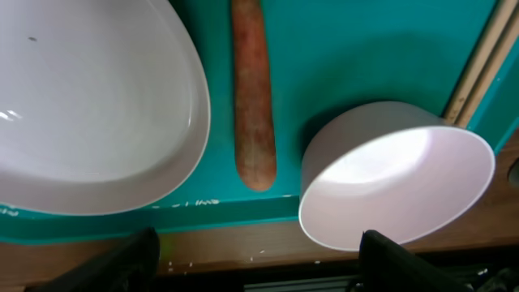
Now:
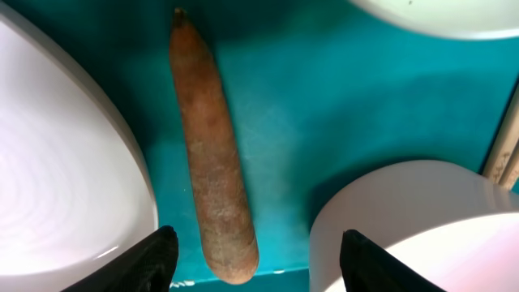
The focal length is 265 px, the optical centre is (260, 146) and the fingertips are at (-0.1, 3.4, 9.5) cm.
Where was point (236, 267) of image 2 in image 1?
[262, 172]
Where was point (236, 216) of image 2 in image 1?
[266, 131]
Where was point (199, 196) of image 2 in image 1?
[242, 113]
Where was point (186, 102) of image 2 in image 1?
[240, 37]
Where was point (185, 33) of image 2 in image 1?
out of view
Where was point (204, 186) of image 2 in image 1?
[246, 104]
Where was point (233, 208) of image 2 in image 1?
[264, 124]
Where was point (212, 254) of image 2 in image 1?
[244, 161]
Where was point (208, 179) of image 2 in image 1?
[249, 99]
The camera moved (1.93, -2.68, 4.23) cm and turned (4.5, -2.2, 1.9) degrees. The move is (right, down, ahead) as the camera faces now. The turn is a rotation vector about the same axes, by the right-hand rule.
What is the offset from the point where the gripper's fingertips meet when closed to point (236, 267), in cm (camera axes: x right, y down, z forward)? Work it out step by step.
In image 1: (262, 172)
Lens distortion: small
With the camera's turn undone = (262, 172) rotated by (-4.5, 2.2, -1.9) degrees = (273, 193)
Disparity in y = 193 - 267 = -74 px
Pixels from centre = 193 - 146 = 47 px
Depth = (focal length * move down - pixels from centre * move ahead) / disparity = (265 * (-2.68) - 47 * 4.23) / (-74) = (-710.2 - 198.81) / (-74) = -909.01 / (-74) = 12.3 cm
Right of the camera = (x - centre x) * depth / focal length = (236 - 260) * 12.3 / 265 = -1.1 cm
Down from the camera = (y - centre y) * depth / focal length = (267 - 146) * 12.3 / 265 = 5.6 cm
From the fingertips = (right, down, depth) - fingertips = (-1.1, 5.6, 12.3) - (-0.1, 3.4, 9.5) = (-1.0, 2.2, 2.8) cm
Between the fingers? no
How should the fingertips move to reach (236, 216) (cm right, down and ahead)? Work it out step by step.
In image 1: (266, 131)
Lens distortion: small
With the camera's turn undone = (266, 131) rotated by (-4.5, 2.2, -1.9) degrees = (276, 151)
Disparity in y = 151 - 216 = -65 px
Pixels from centre = 151 - 146 = 5 px
Depth = (focal length * move down - pixels from centre * move ahead) / disparity = (265 * (-2.68) - 5 * 4.23) / (-65) = (-710.2 - 21.15) / (-65) = -731.35 / (-65) = 11.3 cm
Right of the camera = (x - centre x) * depth / focal length = (236 - 260) * 11.3 / 265 = -1.0 cm
Down from the camera = (y - centre y) * depth / focal length = (216 - 146) * 11.3 / 265 = 3.0 cm
From the fingertips = (right, down, depth) - fingertips = (-1.0, 3.0, 11.3) - (-0.1, 3.4, 9.5) = (-0.9, -0.4, 1.8) cm
Between the fingers? no
